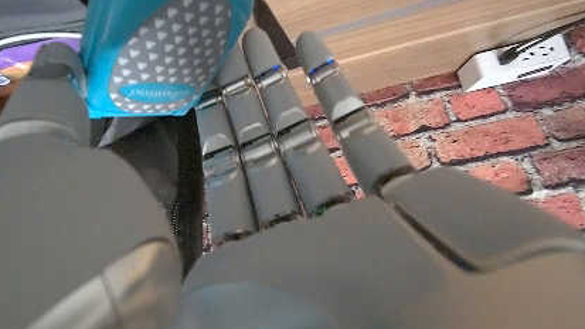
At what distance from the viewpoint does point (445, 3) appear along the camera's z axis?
17.03 inches

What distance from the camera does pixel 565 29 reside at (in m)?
0.585

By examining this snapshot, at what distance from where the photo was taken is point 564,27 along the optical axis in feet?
1.898

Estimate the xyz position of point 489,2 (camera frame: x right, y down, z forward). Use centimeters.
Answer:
(25.4, -19.9, 45.7)

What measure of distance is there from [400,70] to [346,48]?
0.172m

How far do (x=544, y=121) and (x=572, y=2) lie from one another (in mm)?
195

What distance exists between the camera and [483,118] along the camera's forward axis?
651mm

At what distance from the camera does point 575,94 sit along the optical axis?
0.649 meters

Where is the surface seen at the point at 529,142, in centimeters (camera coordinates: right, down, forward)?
(40.7, -3.8, 63.3)

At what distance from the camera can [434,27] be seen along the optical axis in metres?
0.489

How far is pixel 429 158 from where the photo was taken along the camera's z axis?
0.640 m

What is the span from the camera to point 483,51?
0.613 meters

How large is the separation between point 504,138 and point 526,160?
4.6 centimetres

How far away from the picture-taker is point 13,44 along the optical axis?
200 millimetres

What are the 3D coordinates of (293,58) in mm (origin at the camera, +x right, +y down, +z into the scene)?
(-1, -142, 460)

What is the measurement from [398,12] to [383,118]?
0.877ft

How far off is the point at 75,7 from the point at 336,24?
31.3 cm
